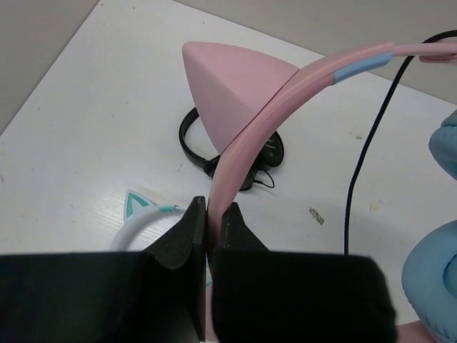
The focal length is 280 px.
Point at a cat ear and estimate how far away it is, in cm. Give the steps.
Pixel: (136, 201)
Edge pixels: (127, 192), (138, 211)
Size in pixels = √((138 − 127)² + (211 − 192)²) = 22 px
Real size ≈ 3.5 cm
Depth = focal length × real size / size in pixels = 280 × 3.5 / 22 = 44.5 cm
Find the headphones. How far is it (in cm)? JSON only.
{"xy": [270, 156], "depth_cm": 43.8}
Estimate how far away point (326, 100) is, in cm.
52.0
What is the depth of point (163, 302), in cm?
5.5
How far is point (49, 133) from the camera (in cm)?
47.8
